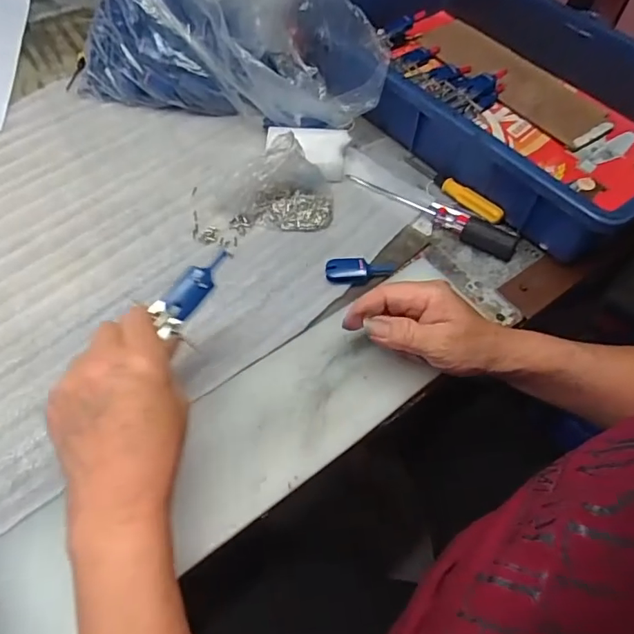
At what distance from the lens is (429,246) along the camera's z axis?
48.3 centimetres

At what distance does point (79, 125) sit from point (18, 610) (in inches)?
17.95

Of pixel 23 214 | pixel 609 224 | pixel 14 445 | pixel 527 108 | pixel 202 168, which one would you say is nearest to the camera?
pixel 14 445

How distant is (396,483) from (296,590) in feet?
0.414

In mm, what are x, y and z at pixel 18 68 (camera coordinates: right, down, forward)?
(-347, -289, 593)

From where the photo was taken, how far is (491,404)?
0.485 m

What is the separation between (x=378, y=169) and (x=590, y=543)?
400 mm

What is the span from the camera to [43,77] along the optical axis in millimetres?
589

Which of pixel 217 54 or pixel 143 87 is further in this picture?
pixel 143 87

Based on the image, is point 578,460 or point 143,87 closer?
point 578,460

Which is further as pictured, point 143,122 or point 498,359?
point 143,122

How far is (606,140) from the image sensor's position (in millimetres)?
584

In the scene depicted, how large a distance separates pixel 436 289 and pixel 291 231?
6.95 inches

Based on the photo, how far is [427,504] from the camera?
1.518ft

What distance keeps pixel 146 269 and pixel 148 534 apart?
0.855 feet

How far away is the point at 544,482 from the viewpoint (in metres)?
0.316

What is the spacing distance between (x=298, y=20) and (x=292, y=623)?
566 millimetres

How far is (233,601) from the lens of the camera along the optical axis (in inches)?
15.77

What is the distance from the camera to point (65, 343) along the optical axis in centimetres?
39.6

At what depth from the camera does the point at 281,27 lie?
536 mm

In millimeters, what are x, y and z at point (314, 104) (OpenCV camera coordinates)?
(-2, -212, 508)

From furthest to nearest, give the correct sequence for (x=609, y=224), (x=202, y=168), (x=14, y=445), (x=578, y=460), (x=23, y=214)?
1. (x=202, y=168)
2. (x=23, y=214)
3. (x=609, y=224)
4. (x=14, y=445)
5. (x=578, y=460)

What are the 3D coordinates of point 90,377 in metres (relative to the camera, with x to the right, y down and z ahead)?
(-0.113, 0.030, 0.253)
